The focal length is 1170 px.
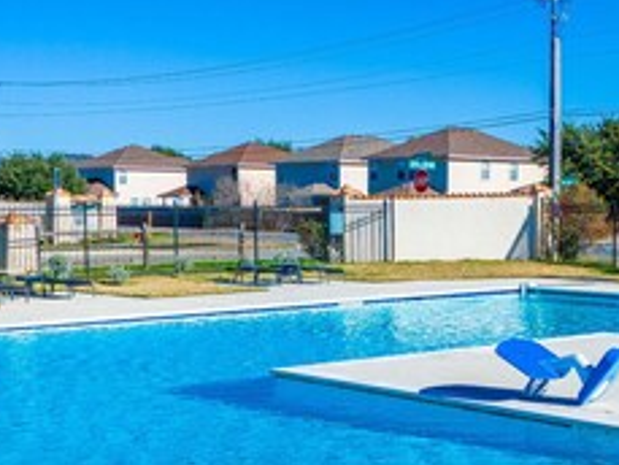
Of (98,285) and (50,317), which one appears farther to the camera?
(98,285)

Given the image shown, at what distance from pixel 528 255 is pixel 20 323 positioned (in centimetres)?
1784

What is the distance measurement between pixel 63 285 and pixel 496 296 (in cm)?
917

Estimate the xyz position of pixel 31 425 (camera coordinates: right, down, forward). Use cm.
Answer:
(-274, 191, 1158)

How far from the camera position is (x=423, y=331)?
19.3m

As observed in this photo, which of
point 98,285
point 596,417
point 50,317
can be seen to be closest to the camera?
point 596,417

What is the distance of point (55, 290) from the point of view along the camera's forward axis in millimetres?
23868

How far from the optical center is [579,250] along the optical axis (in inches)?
1299

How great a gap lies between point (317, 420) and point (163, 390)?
258cm

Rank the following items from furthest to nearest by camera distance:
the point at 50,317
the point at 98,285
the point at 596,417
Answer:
the point at 98,285 → the point at 50,317 → the point at 596,417

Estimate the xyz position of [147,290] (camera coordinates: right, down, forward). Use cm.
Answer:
(-323, 117, 2350)

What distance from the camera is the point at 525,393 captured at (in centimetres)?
1178

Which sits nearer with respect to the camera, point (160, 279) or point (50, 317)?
point (50, 317)

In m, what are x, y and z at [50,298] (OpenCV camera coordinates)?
(-4.81, 1.24, 21.89)

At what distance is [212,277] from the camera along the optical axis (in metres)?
26.8

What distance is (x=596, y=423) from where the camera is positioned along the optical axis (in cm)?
1032

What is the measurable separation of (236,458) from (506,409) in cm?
273

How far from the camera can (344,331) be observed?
1913 centimetres

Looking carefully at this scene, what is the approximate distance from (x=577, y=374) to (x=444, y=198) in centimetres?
1993

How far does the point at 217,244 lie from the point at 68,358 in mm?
26137

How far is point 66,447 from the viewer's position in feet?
35.0

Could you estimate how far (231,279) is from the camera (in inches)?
1038
